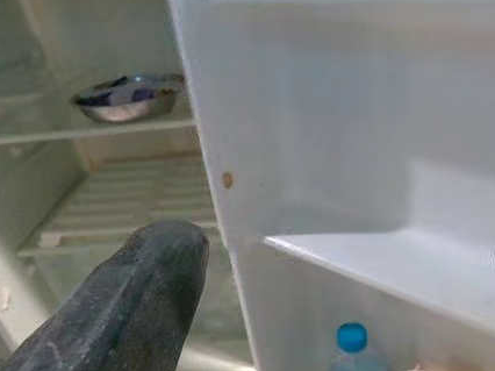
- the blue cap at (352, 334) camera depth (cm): 46.3
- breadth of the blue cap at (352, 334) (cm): 2.9
